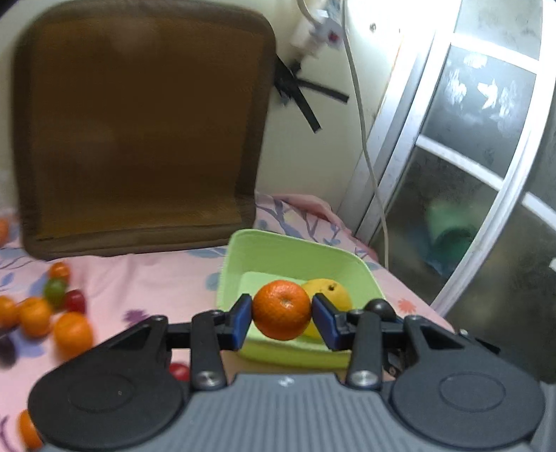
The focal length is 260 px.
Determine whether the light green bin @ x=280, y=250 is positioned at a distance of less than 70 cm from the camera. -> yes
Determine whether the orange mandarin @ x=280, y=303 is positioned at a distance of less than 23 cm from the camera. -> yes
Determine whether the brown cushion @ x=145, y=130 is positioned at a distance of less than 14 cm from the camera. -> no
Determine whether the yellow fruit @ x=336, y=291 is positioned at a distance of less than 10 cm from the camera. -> no
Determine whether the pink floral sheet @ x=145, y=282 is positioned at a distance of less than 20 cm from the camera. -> no
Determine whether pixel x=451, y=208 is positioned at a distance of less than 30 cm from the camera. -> no
